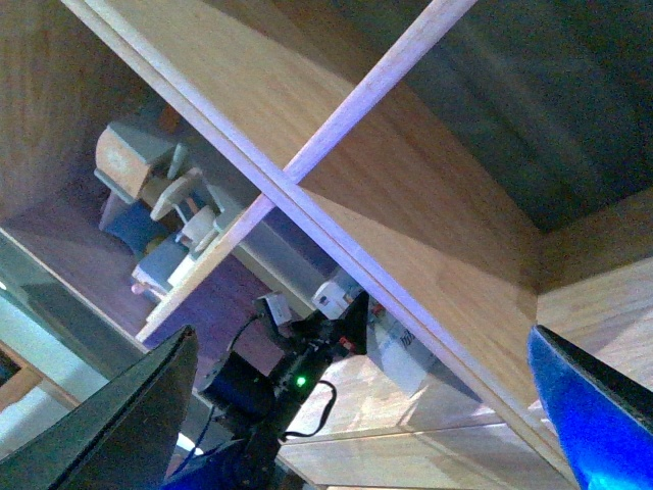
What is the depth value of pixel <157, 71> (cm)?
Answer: About 34.3 cm
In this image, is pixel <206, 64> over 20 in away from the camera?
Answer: No
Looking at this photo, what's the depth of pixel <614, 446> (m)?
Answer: About 0.075 m
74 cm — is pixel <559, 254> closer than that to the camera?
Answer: Yes
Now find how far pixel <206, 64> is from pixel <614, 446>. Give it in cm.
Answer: About 38.2 cm
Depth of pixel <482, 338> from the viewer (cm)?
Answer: About 41.2 cm
